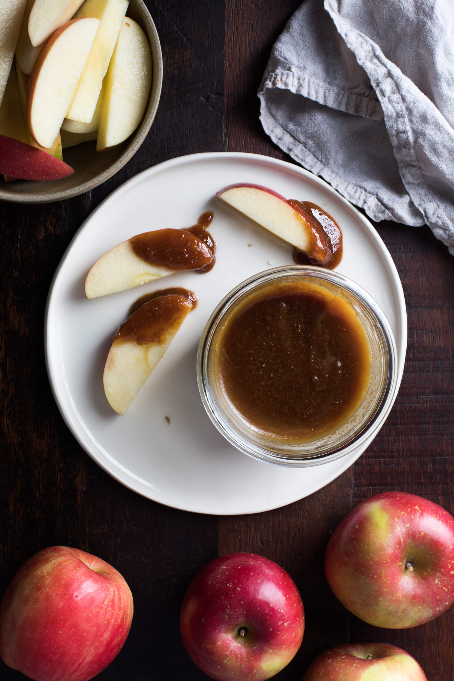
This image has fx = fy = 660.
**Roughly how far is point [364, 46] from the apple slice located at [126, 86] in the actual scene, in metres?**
0.148 m

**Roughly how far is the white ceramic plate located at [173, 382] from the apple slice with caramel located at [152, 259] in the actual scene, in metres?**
0.075 m

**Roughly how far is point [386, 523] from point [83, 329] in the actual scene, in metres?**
0.213 m

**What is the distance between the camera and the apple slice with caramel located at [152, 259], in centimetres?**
39.3 cm

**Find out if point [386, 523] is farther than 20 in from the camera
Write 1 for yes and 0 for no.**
0

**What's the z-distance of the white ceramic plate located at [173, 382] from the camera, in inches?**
15.9 in

